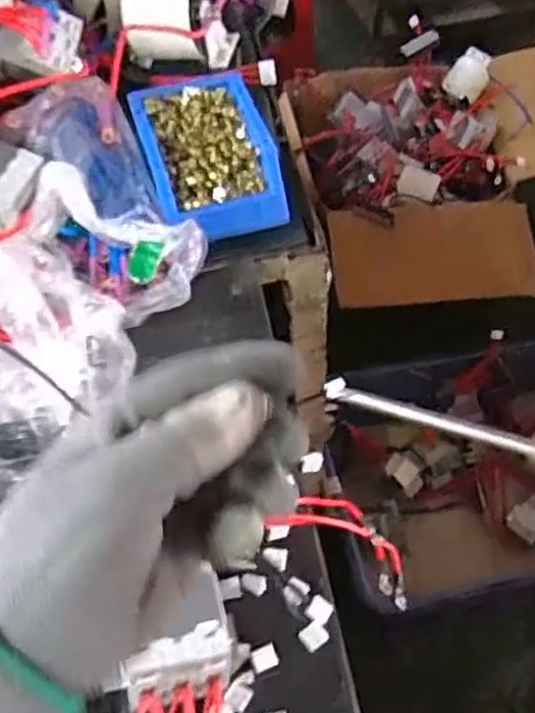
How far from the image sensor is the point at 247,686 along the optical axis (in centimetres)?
42.6

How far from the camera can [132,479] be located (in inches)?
8.77

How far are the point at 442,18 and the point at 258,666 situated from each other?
213.0cm

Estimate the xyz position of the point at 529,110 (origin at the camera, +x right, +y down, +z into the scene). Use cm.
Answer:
(52.1, -48.8, 140.9)

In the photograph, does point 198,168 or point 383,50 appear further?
point 383,50

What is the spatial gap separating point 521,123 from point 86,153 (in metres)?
1.077

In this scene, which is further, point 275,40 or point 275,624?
point 275,40

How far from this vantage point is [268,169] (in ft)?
2.056

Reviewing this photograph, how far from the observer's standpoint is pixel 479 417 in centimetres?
124.7

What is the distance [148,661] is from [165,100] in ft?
1.622

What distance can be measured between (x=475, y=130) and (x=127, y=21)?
86.0 centimetres

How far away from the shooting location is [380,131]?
1.509m

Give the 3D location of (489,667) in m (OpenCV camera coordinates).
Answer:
(0.359, 0.503, 1.095)

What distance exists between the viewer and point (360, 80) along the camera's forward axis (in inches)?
62.45

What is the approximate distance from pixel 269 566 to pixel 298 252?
300 millimetres

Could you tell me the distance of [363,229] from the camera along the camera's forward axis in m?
1.311

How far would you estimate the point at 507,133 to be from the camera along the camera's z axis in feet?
4.790

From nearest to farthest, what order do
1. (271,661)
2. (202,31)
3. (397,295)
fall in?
1. (271,661)
2. (202,31)
3. (397,295)

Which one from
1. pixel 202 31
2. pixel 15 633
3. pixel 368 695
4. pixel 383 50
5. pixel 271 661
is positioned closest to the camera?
pixel 15 633

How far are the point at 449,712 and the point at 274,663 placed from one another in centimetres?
81.3

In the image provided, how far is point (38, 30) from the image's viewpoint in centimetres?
64.5

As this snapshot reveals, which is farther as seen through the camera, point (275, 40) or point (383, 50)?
point (383, 50)

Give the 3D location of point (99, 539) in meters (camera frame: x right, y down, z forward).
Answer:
(-0.052, 0.057, 0.218)
